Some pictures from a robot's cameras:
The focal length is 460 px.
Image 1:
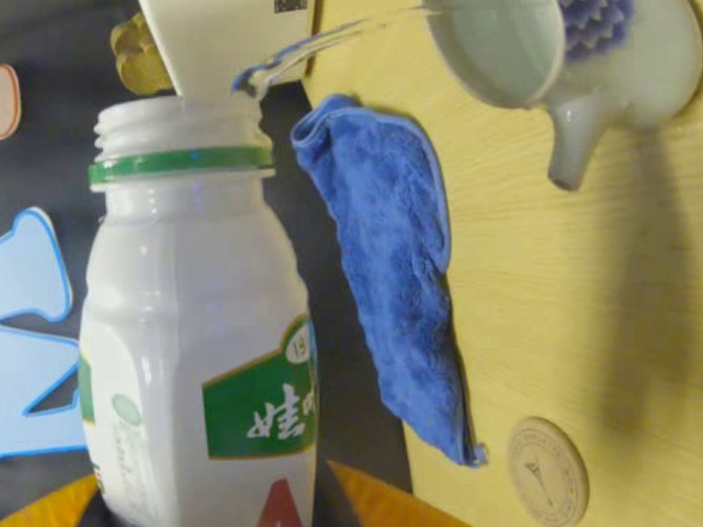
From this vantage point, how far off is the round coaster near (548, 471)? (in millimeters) Estimated at 281 mm.
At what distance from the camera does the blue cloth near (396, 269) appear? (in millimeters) That's 420 mm.
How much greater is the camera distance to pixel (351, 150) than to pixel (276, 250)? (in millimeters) Approximately 339 mm.
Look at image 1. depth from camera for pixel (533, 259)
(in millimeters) Roughly 271 mm.
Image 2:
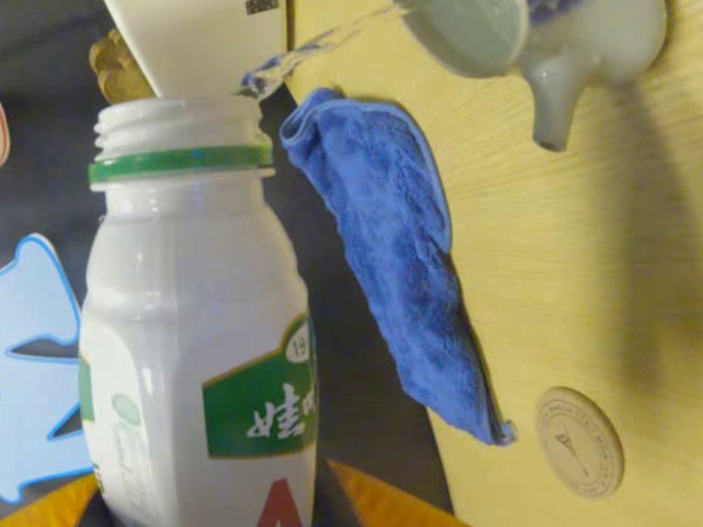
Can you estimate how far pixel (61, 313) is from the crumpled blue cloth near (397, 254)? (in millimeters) I'd say 430 mm.
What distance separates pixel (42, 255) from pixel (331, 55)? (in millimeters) Somewhere around 461 mm.
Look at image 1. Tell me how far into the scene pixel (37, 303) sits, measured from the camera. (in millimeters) Roughly 482 mm from the viewpoint.
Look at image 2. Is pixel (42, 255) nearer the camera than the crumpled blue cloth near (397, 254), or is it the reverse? The crumpled blue cloth near (397, 254), by the look of it.
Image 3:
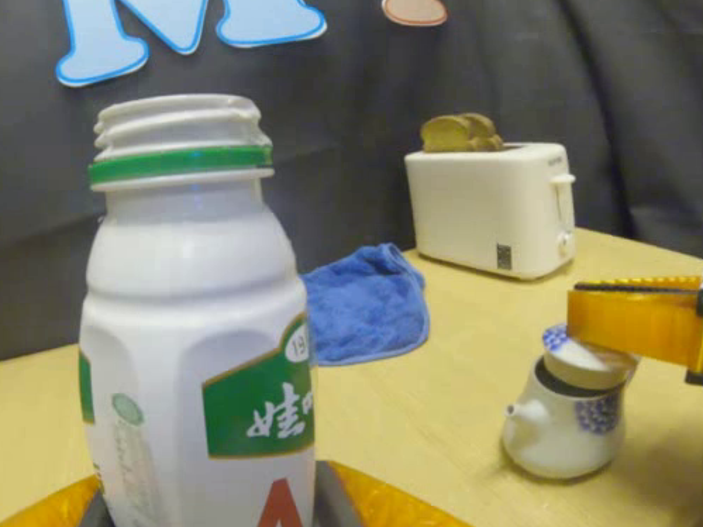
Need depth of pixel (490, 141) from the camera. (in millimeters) Its depth is about 591 mm.
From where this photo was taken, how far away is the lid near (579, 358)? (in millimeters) Approximately 223 mm.
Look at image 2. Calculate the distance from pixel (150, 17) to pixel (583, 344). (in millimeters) The distance is about 454 mm.
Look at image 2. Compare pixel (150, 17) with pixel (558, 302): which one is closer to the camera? Pixel (558, 302), by the look of it.
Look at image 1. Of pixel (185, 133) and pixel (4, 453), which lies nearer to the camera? Closer: pixel (185, 133)
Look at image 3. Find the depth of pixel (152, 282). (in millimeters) About 79 mm.
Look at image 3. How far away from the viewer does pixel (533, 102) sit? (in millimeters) Approximately 850 mm.
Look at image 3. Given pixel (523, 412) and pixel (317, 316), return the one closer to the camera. Pixel (523, 412) is nearer.
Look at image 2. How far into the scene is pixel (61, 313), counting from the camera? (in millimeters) 494 mm from the camera.
